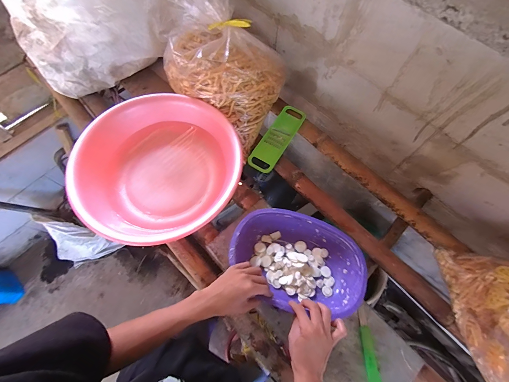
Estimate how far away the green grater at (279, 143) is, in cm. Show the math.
Edges: (296, 108), (256, 169)
Real size ≈ 23.1 cm
Size in the image = √((296 - 256)² + (169 - 108)²) = 73 px
Focal length ≈ 250 px
Distance from the camera = focal length · real size / size in the image = 250 · 23.1 / 73 = 79.1 cm
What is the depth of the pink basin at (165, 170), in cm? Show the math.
Edges: (65, 167), (242, 167)
Real size ≈ 45.7 cm
Size in the image = 242 - 65 = 177 px
Distance from the camera = focal length · real size / size in the image = 250 · 45.7 / 177 = 64.5 cm
